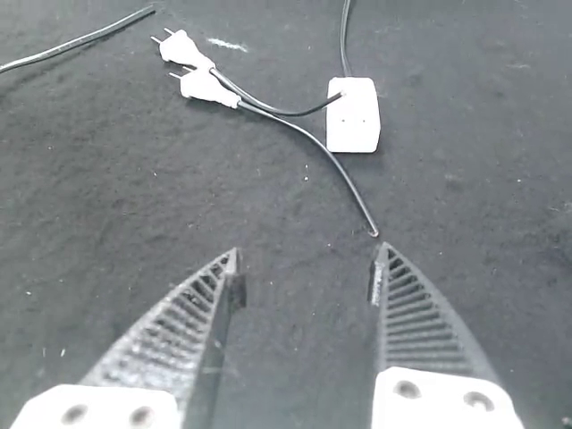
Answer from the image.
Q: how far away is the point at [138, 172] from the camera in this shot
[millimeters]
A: Around 243mm.
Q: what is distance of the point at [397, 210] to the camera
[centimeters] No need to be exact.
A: Estimated at 22cm.
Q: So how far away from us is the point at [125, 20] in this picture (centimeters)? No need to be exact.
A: 32cm.
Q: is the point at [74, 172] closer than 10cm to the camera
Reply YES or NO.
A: NO.
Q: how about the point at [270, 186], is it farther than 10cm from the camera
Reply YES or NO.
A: YES.
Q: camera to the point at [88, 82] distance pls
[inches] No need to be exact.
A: Approximately 11in.
